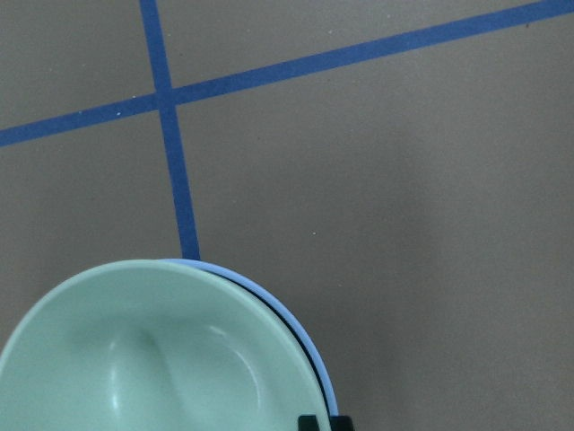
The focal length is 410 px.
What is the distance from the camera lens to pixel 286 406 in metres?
0.180

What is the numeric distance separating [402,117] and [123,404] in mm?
197

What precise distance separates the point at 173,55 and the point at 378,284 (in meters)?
0.169

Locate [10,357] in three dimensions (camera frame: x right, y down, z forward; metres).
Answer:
(-0.113, 0.058, 0.167)

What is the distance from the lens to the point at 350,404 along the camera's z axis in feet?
0.684

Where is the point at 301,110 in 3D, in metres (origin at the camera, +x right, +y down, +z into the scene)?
(0.008, -0.055, 0.223)

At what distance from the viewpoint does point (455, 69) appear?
0.215 metres

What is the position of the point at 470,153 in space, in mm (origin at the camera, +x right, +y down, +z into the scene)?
(93, -31, 211)

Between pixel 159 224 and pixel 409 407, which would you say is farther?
pixel 159 224

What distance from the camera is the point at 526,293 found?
0.203m

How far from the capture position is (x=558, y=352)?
19.9cm

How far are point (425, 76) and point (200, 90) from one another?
0.398 feet

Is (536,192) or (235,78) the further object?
(235,78)

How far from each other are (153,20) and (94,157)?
8.5 cm

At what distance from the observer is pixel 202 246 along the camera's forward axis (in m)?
0.223

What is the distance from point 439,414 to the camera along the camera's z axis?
0.203m

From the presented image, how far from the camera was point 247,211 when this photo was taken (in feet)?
0.728

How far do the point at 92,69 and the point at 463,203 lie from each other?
0.218 meters

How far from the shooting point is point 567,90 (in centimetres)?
20.8

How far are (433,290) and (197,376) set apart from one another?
0.403 ft
